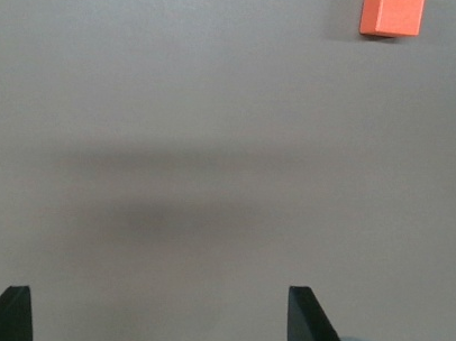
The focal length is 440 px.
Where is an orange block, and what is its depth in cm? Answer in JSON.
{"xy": [391, 8], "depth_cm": 47.7}
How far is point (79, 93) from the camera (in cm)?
52.8
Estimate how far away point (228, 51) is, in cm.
52.2
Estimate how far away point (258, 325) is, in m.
0.590
